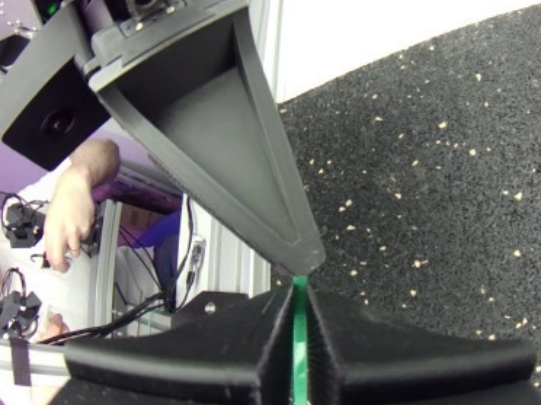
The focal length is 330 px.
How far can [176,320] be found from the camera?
1.298 ft

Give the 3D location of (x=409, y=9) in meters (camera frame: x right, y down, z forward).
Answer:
(0.144, -0.210, 0.288)

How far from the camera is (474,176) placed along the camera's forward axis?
0.679ft

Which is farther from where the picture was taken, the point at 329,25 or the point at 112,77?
the point at 329,25

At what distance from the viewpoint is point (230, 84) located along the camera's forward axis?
106 mm

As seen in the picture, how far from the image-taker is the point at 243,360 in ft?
0.135

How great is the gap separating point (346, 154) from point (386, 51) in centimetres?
11.9

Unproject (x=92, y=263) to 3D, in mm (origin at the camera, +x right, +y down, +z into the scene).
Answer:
(-401, 134, 655)

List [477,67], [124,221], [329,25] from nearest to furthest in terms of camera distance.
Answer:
[477,67]
[329,25]
[124,221]

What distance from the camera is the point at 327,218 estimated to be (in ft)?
0.981

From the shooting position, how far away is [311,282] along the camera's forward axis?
0.294 m

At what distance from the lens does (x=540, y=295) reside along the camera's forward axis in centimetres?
15.3

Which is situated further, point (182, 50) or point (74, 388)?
point (182, 50)

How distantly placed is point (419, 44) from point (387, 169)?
0.130m

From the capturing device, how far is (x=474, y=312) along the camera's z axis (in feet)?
0.604

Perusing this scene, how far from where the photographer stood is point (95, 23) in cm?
10.4

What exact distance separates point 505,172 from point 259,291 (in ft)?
0.808

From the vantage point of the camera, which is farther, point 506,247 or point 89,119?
point 506,247

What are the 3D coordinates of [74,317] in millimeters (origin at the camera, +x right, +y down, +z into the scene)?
(-448, 255, 622)

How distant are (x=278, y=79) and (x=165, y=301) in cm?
36.0

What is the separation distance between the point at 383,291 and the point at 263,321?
20.2cm

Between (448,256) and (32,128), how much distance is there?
25.6cm

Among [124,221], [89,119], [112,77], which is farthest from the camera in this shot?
[124,221]
